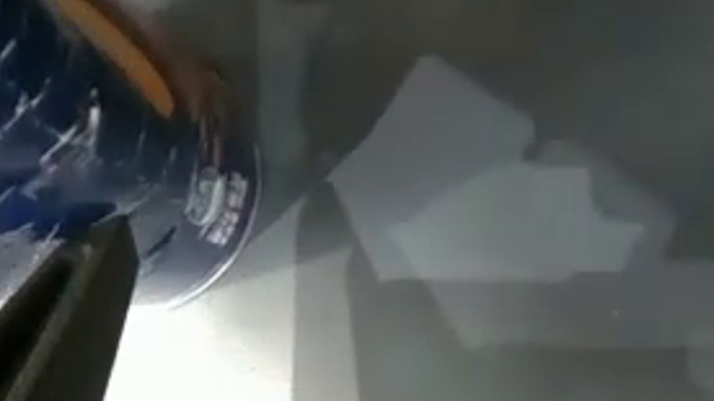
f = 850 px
Operator: Please tell me the depth of the spot at column 435, row 399 as seen from the camera. Report lengths in cm. Round it.
Robot: Approx. 22 centimeters
Operator: Please tell me the depth of the spot at column 622, row 311 as seen from the camera. Report lengths in cm. Round it.
Robot: Approx. 22 centimeters
Operator: Please tell me the depth of the spot at column 606, row 11 as seen from the camera. Report lengths in cm. Round it.
Robot: Approx. 24 centimeters
Operator: Please tell me the depth of the spot at column 174, row 345 as seen from the camera. Report lengths in cm. Round it.
Robot: Approx. 23 centimeters
Operator: Please tell me the depth of the spot at column 311, row 200 as seen from the camera. Report lengths in cm. Round it.
Robot: Approx. 23 centimeters
Operator: Please tell me the depth of the spot at column 259, row 213 as seen from the camera. Report lengths in cm. Round it.
Robot: Approx. 23 centimeters
Operator: Depth estimate for the spot at column 226, row 177, please. Report lengths in cm. Round it.
Robot: Approx. 19 centimeters
Operator: How far is it from the spot at column 311, row 200 over to the spot at column 174, row 345 (cm)? Round it.
Robot: Approx. 5 centimeters
